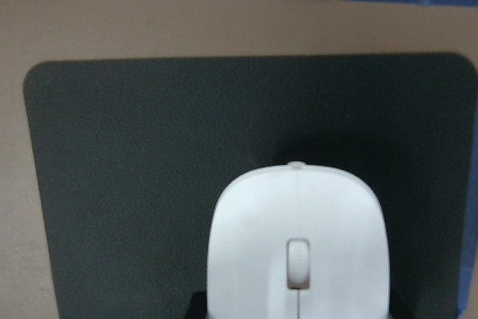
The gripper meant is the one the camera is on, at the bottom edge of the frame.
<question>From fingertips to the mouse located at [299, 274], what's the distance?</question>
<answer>34 mm.</answer>
